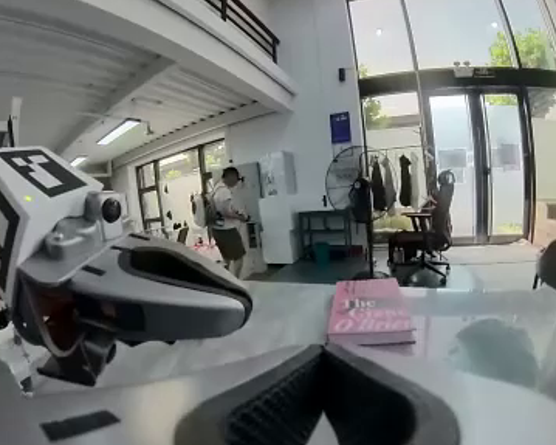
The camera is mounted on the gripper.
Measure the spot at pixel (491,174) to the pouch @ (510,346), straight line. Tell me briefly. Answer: About 11.8ft, straight-line.
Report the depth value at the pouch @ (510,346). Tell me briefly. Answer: Close to 0.8ft.
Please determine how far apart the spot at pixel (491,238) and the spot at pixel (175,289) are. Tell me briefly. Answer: Roughly 13.3ft.
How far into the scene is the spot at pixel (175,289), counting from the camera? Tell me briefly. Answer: Approximately 0.4ft.
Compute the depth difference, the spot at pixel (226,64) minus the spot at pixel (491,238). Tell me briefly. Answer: Something like -1.2ft.
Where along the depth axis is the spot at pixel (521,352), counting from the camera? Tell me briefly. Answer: Roughly 0.7ft from the viewpoint.
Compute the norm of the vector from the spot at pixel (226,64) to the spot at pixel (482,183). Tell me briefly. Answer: Roughly 12.1ft in a straight line.
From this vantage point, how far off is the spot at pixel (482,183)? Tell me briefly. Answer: It's about 8.4ft away.
